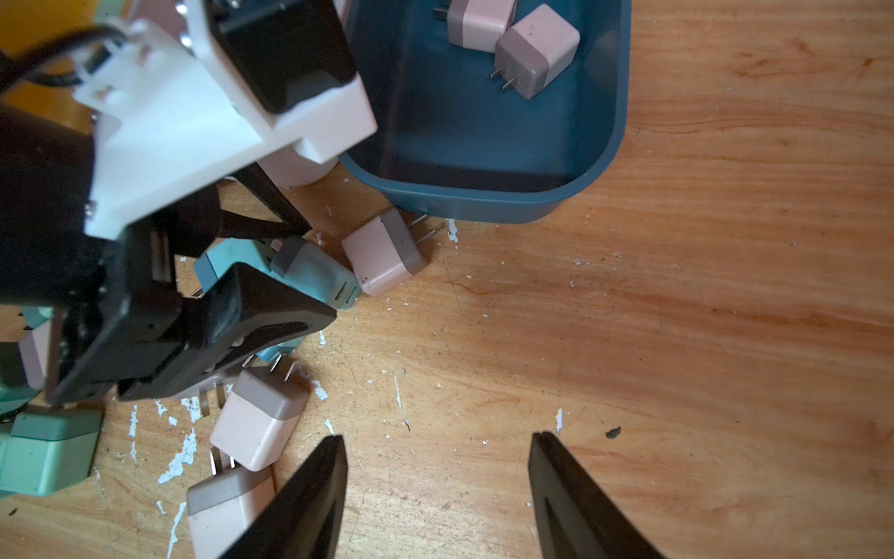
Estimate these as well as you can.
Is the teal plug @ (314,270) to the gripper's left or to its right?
left
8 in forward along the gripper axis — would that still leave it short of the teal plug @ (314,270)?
no
